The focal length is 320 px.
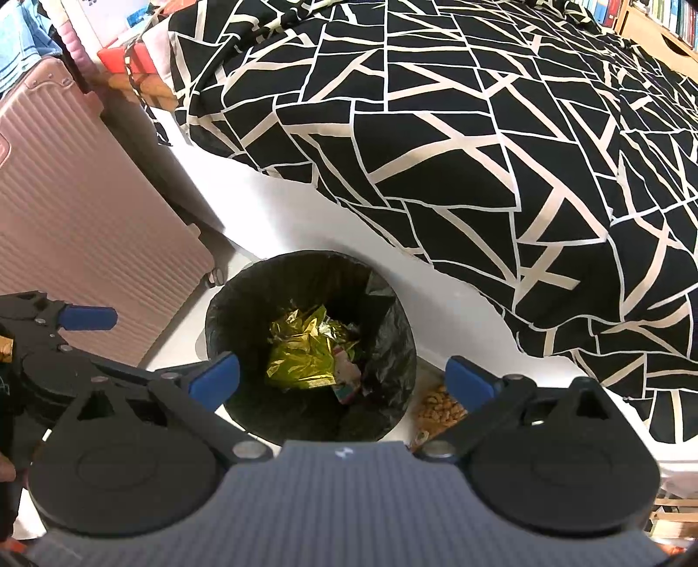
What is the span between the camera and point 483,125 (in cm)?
20.2

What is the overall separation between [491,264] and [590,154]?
126 mm

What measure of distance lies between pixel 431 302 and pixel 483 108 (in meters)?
0.298

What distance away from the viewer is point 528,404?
72 mm

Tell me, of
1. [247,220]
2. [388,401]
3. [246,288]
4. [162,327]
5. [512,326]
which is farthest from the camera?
[162,327]

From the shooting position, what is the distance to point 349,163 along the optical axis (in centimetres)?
23.5

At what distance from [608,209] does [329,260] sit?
0.375m

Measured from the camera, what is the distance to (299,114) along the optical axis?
0.227 m

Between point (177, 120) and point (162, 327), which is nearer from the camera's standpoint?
point (177, 120)

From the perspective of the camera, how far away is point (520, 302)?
0.238 meters

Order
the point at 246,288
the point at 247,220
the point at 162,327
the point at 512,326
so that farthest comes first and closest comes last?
the point at 162,327 → the point at 247,220 → the point at 246,288 → the point at 512,326

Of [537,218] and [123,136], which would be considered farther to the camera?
[123,136]

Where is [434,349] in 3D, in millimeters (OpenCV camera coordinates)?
(171, 134, 604)

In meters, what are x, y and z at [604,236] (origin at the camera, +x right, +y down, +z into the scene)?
(0.169, -0.028, 0.162)

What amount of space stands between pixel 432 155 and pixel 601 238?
12.7 cm

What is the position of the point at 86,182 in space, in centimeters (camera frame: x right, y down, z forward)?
(-45.7, -17.1, 41.8)

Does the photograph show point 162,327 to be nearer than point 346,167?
No

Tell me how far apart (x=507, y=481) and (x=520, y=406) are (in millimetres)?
30

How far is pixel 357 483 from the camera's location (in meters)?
0.047

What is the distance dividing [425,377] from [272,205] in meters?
0.506

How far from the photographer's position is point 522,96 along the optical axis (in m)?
0.215

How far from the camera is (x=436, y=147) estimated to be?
0.642ft

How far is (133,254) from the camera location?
1.972ft
